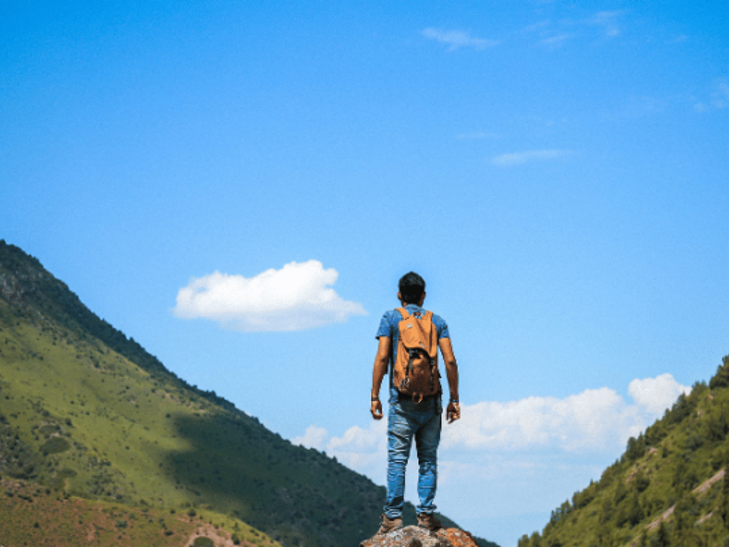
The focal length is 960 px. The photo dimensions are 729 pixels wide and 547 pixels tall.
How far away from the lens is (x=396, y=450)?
1508cm

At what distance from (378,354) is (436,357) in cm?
92

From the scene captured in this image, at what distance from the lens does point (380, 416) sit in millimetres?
14873

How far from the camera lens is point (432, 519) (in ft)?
49.0

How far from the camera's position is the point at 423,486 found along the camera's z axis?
49.9 feet

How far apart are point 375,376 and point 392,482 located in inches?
65.7

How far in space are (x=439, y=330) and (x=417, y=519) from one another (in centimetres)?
303

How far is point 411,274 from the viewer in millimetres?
15708

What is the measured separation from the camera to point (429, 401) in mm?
15084

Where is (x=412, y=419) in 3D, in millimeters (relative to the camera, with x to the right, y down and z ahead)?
(761, 2308, 15098)

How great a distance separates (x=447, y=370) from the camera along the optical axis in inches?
598

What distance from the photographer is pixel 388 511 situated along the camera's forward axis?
15007 millimetres

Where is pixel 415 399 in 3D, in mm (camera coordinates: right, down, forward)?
(790, 1954, 14838)

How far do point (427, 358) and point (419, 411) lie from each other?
0.88 meters

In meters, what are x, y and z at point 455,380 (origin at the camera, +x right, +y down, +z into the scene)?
(1.46, 1.71, 15.27)

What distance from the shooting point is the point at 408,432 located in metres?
15.1
